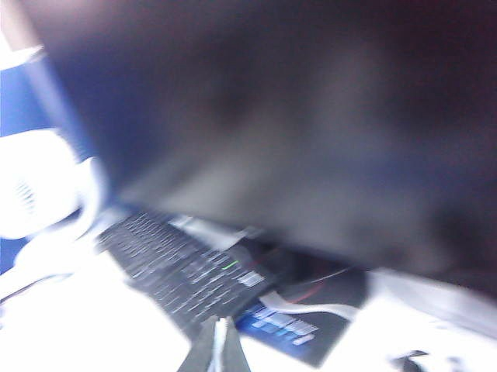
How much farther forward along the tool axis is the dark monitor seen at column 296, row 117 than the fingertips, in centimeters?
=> 25.8
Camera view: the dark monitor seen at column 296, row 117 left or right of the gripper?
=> right
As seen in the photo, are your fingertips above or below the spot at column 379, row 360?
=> above
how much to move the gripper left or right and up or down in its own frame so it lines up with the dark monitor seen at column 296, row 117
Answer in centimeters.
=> right 4.5, down 3.8
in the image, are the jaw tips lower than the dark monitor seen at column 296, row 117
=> yes
